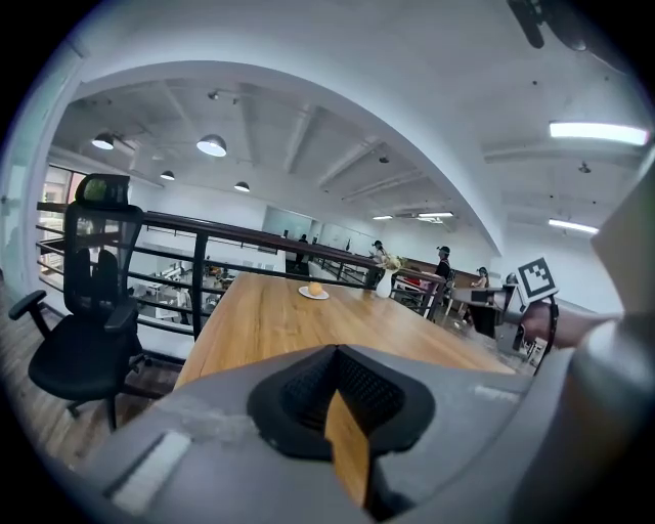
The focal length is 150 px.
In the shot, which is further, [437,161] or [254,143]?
[254,143]

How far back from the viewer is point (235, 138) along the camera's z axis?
338.7cm

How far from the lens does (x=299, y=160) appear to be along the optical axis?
4.564 metres

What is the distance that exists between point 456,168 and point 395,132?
1.182 meters

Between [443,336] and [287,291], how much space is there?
783mm

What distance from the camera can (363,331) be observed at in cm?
52.6

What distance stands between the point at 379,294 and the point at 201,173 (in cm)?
683.4

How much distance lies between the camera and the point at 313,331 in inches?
17.87

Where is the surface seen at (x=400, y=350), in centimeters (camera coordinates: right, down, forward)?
(23.3, 28.4, 43.8)

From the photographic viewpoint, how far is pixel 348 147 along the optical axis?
3408 millimetres

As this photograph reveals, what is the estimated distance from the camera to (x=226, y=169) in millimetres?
4482

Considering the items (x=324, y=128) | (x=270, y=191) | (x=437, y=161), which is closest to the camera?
(x=437, y=161)

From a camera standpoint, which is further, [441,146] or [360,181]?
[360,181]

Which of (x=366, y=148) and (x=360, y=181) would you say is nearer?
(x=366, y=148)

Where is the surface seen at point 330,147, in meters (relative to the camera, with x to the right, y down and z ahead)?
(0.020, -3.157, 3.613)

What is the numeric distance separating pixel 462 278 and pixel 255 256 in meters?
7.018

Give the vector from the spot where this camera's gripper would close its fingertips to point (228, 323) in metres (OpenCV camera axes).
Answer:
(-0.282, 0.111, 0.252)

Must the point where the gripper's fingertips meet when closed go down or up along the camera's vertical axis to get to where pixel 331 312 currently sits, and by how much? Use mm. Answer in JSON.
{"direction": "down", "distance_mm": 149}

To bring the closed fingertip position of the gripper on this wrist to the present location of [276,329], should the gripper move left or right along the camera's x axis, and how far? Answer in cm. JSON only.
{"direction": "left", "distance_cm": 15.9}

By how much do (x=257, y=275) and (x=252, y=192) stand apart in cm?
561.5

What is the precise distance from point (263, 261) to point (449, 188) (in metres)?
5.460

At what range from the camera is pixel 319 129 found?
2964 millimetres

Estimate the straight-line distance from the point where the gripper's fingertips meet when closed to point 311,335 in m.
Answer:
0.363

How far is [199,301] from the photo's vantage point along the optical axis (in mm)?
821

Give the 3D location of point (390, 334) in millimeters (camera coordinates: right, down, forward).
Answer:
(236, 273, 544)

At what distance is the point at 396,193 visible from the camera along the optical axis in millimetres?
4612

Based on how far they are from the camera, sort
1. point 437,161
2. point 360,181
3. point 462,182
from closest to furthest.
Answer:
point 437,161, point 462,182, point 360,181
